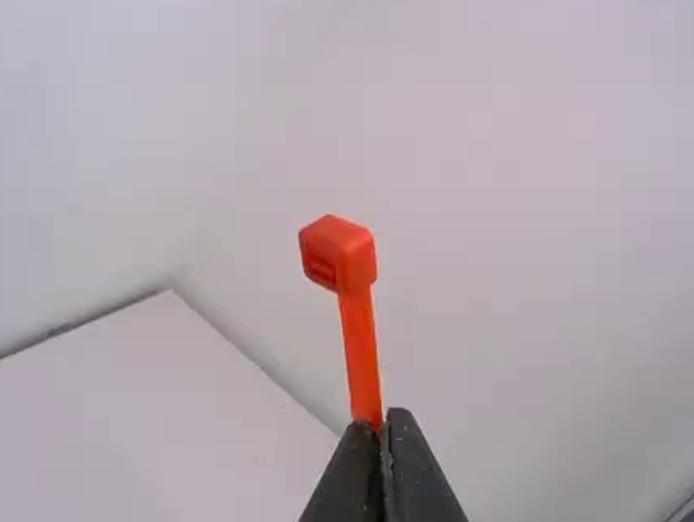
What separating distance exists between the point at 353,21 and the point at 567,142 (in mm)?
346

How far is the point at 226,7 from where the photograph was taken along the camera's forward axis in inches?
25.15

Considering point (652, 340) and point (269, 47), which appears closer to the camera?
point (269, 47)

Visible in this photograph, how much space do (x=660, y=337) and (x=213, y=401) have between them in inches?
24.23

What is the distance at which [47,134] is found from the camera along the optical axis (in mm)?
549

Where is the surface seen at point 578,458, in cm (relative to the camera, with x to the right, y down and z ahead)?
(33.3, 28.2, 90.3)

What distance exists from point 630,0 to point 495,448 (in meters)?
0.650

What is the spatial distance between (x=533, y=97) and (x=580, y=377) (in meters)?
0.397

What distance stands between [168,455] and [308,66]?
552 mm

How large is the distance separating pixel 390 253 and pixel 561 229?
24.6 cm

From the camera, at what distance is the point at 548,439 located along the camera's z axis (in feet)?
2.986

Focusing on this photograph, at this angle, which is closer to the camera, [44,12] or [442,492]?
[442,492]

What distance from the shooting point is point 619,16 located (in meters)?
0.778

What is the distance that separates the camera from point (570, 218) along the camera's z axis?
0.846 m

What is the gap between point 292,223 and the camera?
967 millimetres

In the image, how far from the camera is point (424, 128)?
881 mm

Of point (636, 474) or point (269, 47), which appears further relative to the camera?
point (636, 474)

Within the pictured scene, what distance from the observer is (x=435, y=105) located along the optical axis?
870mm

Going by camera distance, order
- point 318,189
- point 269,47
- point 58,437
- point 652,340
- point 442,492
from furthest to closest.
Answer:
point 318,189
point 652,340
point 269,47
point 58,437
point 442,492

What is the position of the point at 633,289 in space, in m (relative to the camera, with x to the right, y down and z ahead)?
(0.390, 0.038, 0.839)

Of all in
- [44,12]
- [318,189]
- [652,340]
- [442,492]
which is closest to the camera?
[442,492]

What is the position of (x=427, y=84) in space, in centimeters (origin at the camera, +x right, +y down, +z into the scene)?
(11.4, -24.9, 86.8)

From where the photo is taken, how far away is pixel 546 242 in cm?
86.2
